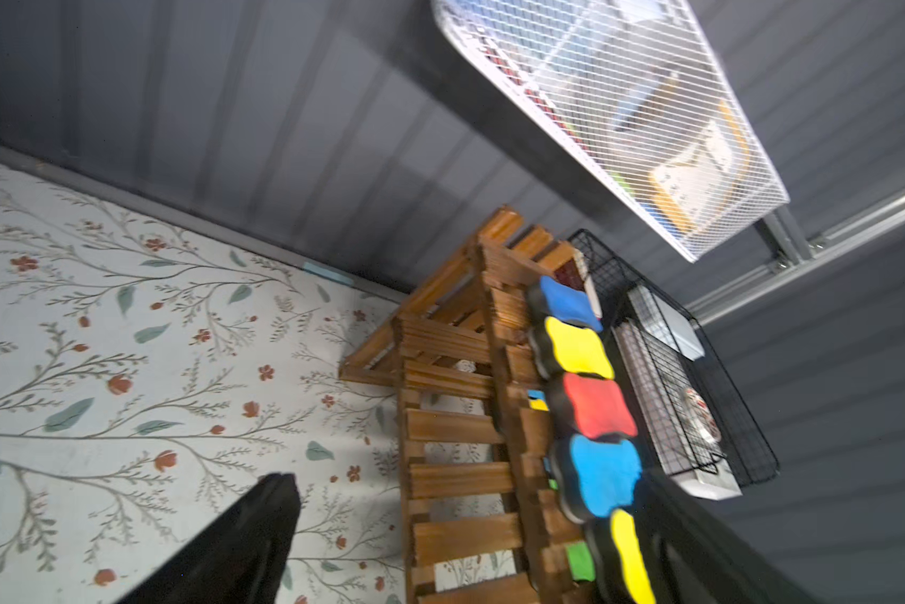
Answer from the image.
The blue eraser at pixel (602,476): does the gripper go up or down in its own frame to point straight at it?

Go down.

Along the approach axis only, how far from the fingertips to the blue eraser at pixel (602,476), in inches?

3 inches in the pointing direction.

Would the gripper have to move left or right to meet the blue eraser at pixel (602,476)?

Right, that's it.

